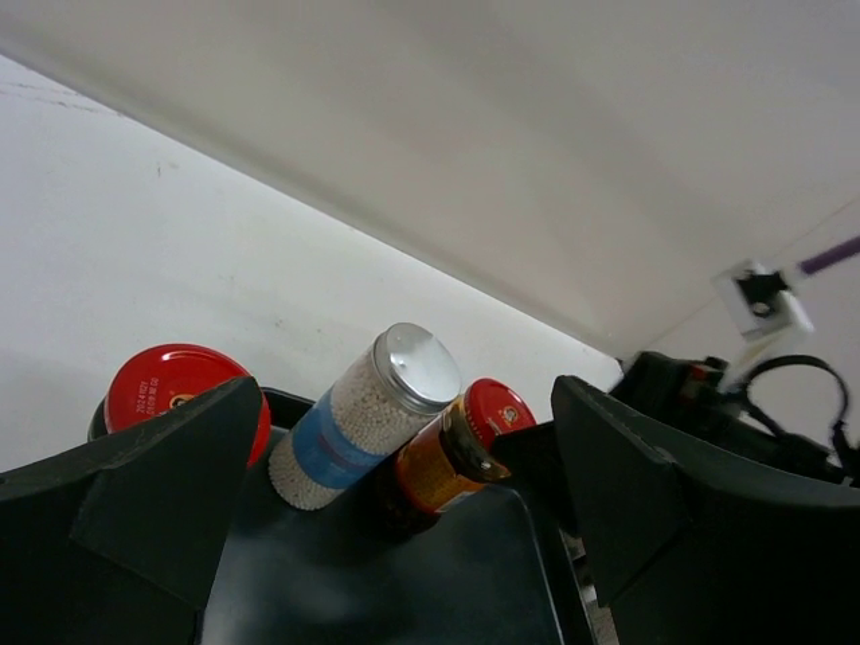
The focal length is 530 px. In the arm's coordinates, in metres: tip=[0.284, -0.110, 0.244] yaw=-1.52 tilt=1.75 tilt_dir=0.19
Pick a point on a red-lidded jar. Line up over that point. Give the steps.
Red-lidded jar: at (446, 464)
Spot straight below the gripper: below the picture
Offset right in the picture ≈ 0.132 m
Offset up in the picture ≈ 0.117 m
Picture right, in the arm's axes = (cos(yaw), sin(yaw)) = (cos(-1.52), sin(-1.52)) = (0.051, -0.999)
Picture up, in the arm's axes = (-sin(yaw), cos(yaw)) = (0.999, 0.051)
Move = offset right * picture right + offset up * picture up = 0.132 * (0.051, -0.999) + 0.117 * (0.999, 0.051) = (0.124, -0.126) m
Goal = tip + move = (0.284, -0.110) + (0.124, -0.126) = (0.408, -0.236) m
Distance to move = sqrt(0.124^2 + (-0.126)^2) = 0.177 m
Lined up before the move (within 0.02 m)? 0.177 >= 0.02, so no
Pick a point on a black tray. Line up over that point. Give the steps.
Black tray: at (317, 577)
Spot straight below the gripper: below the picture
Offset right in the picture ≈ 0.095 m
Offset up in the picture ≈ 0.065 m
Picture right, in the arm's axes = (cos(yaw), sin(yaw)) = (cos(-1.52), sin(-1.52)) = (0.051, -0.999)
Picture up, in the arm's axes = (-sin(yaw), cos(yaw)) = (0.999, 0.051)
Move = offset right * picture right + offset up * picture up = 0.095 * (0.051, -0.999) + 0.065 * (0.999, 0.051) = (0.070, -0.092) m
Goal = tip + move = (0.284, -0.110) + (0.070, -0.092) = (0.354, -0.202) m
Distance to move = sqrt(0.070^2 + (-0.092)^2) = 0.116 m
Lined up before the move (within 0.02 m)? 0.116 >= 0.02, so no
